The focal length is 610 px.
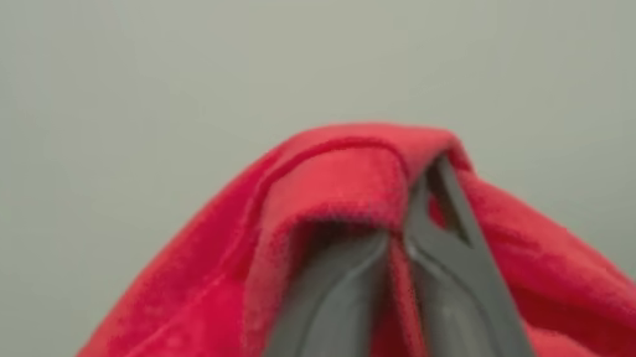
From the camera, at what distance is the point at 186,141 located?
2.403 ft

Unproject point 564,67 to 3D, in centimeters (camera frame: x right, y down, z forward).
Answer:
(28.7, -12.8, 67.0)

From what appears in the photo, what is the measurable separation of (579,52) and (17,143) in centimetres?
65.4

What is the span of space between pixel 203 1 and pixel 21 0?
0.636ft

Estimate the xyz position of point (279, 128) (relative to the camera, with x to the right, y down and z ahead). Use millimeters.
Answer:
(-42, -59, 719)

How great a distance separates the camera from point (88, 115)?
72.8 centimetres

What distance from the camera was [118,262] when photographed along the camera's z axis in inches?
31.26

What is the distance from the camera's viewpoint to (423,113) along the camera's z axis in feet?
2.288

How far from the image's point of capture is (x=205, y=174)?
2.443 feet

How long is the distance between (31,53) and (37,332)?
35.6 centimetres

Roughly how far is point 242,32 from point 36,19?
0.724 ft

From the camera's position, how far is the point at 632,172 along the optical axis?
712 mm

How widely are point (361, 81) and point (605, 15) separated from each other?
0.956 ft

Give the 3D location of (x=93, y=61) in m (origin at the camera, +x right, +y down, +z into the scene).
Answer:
(-0.246, -0.131, 0.704)

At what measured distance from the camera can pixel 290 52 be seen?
685 millimetres

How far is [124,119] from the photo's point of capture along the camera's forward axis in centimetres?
72.7

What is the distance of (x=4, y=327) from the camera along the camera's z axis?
2.753 feet
